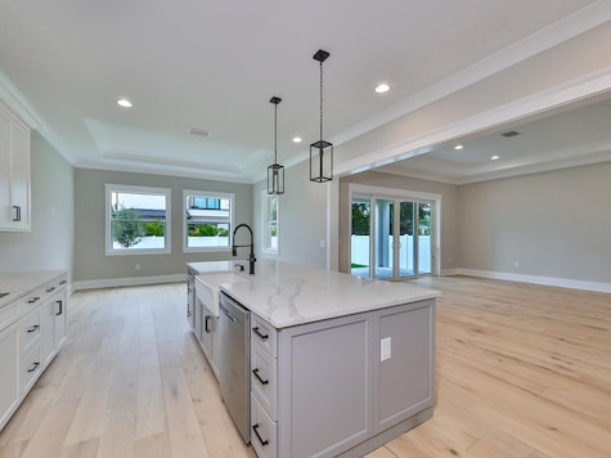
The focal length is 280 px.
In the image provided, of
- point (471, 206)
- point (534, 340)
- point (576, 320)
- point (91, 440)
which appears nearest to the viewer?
point (91, 440)

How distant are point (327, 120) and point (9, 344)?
3929mm

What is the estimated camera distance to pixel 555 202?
22.3 feet

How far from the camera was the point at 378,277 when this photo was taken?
680 cm

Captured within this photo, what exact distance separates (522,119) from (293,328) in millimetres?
2719

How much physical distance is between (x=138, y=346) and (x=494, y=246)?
8415 mm

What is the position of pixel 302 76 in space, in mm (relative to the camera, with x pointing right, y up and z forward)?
(-50, 1537, 2913)

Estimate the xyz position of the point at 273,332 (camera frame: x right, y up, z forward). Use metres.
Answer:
(-0.16, -0.50, 1.32)

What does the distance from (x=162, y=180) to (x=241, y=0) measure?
5.65 m

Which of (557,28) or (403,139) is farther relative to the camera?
(403,139)

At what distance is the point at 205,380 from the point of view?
2.34 metres

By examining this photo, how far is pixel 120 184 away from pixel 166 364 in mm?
5186

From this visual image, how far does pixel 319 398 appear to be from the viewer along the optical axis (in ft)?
4.56

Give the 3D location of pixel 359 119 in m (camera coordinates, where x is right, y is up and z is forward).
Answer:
(0.72, 1.51, 4.02)

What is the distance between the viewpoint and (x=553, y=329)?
12.2ft

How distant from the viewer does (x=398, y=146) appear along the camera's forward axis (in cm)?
369

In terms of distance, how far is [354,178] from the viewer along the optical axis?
6006 millimetres

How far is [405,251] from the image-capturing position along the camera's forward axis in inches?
291

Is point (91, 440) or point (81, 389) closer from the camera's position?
point (91, 440)

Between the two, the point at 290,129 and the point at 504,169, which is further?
the point at 504,169

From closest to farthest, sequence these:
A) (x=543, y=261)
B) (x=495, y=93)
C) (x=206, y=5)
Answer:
(x=206, y=5), (x=495, y=93), (x=543, y=261)

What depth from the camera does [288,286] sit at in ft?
6.59

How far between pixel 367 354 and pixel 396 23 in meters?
2.38
